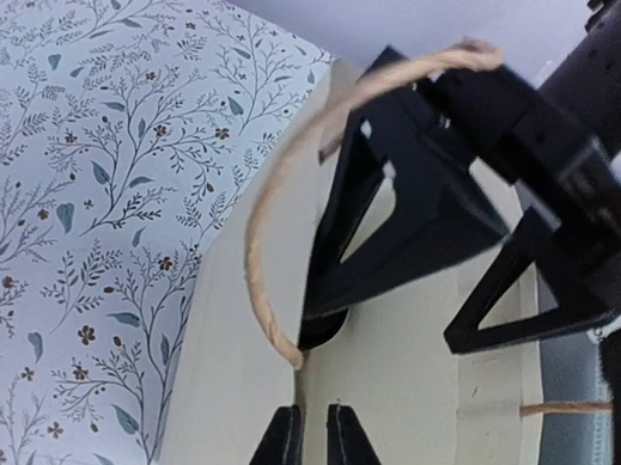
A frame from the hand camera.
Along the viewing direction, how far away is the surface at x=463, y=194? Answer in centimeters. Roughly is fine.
9

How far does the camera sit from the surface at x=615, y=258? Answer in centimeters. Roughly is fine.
10

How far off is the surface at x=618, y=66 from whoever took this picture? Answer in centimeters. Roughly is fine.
9

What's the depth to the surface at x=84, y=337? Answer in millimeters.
322

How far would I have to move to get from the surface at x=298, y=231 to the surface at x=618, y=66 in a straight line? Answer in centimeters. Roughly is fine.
12

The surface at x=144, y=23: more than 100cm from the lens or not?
Nope

